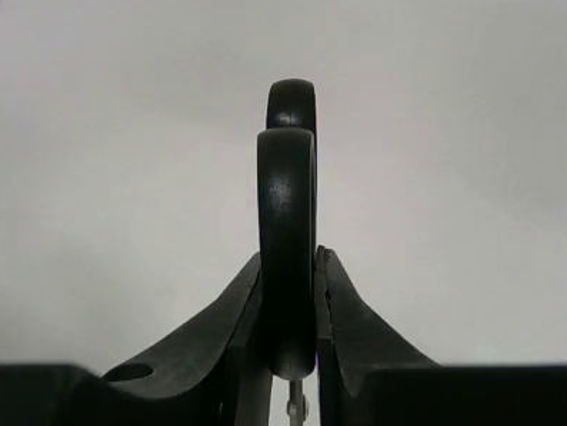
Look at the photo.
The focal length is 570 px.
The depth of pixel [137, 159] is 0.506m.
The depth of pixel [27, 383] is 0.035m.
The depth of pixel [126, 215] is 0.501m.
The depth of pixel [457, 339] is 0.326m.
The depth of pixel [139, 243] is 0.487m.
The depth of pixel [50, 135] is 0.587m.
